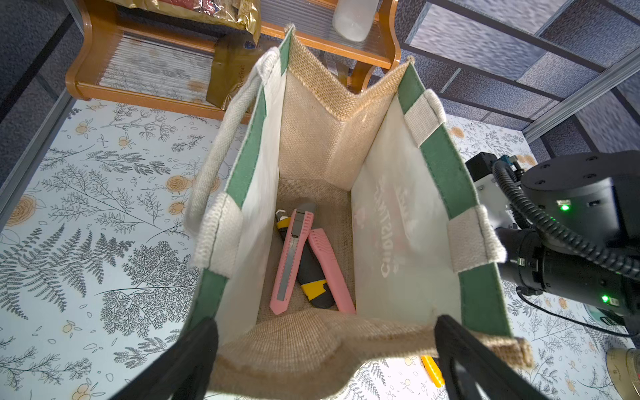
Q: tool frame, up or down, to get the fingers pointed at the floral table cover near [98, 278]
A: down
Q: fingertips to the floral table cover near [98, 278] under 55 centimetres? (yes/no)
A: yes
